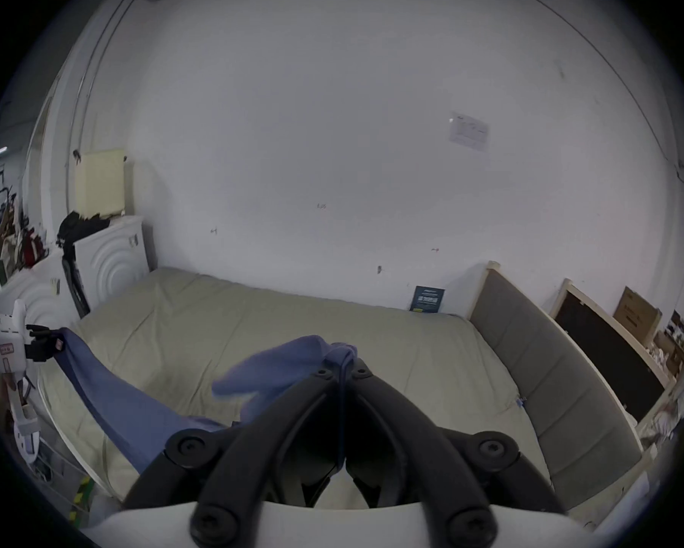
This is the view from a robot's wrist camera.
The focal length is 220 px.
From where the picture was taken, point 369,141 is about 87.6 cm away.
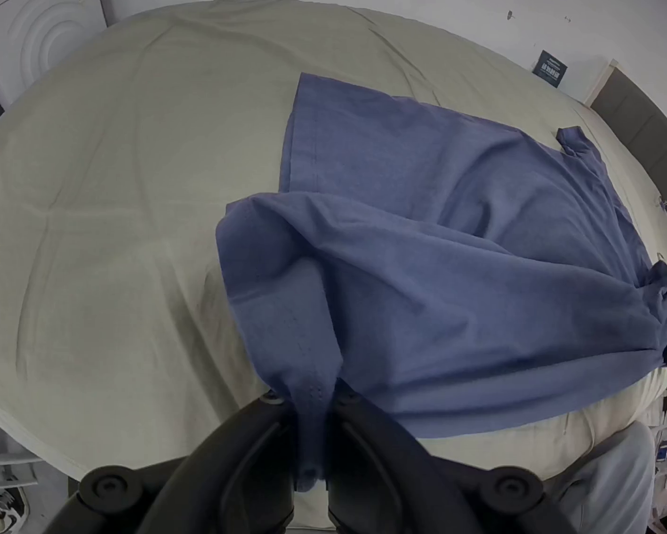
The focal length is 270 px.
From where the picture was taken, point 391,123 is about 22.9 cm away.
